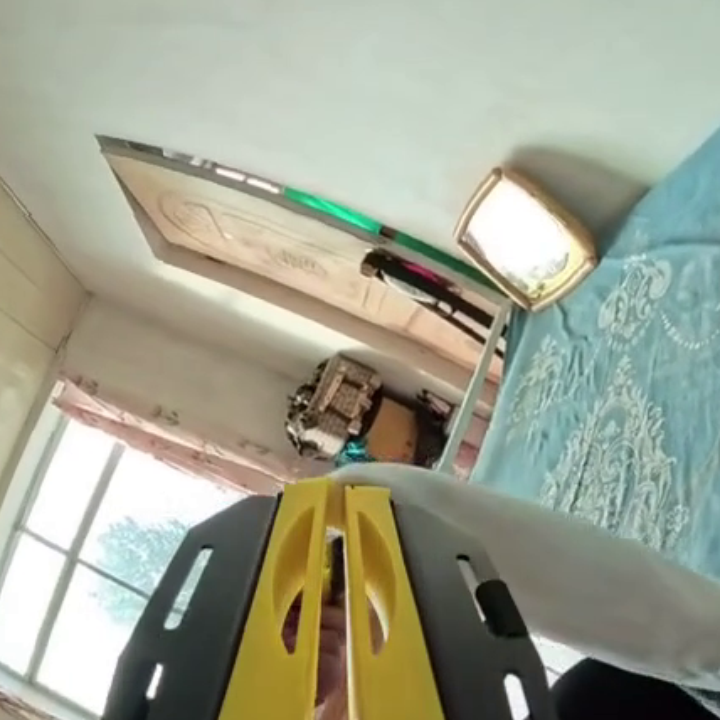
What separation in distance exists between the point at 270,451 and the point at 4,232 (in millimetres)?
2557

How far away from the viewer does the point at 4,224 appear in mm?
2575

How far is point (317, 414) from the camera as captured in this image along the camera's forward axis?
9.704 ft

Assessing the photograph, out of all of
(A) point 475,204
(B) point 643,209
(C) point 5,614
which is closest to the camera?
(B) point 643,209

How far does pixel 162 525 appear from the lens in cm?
364.6

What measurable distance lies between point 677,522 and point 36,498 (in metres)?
4.64

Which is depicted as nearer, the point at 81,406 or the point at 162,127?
the point at 162,127

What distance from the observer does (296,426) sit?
3.06 metres

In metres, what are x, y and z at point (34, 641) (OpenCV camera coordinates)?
(-3.033, 2.379, 3.108)

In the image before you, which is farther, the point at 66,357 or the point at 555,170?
the point at 66,357

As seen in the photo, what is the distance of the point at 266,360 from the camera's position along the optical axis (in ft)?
12.59

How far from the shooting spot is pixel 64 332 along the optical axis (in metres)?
3.71

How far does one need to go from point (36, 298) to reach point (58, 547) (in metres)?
2.18

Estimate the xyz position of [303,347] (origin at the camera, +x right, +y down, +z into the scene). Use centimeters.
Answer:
(-39.5, -9.8, 334.9)

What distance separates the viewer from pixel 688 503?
1.825 ft

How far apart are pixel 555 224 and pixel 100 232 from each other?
2.69m

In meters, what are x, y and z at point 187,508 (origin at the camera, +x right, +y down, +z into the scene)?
(-1.481, 1.212, 3.689)

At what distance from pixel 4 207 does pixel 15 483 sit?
2.37m

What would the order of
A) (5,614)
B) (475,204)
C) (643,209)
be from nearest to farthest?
(643,209) < (475,204) < (5,614)

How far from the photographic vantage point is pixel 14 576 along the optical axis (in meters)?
3.28

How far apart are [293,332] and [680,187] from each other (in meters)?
2.49

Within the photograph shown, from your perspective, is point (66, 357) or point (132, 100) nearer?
point (132, 100)

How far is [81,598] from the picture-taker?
11.002 ft
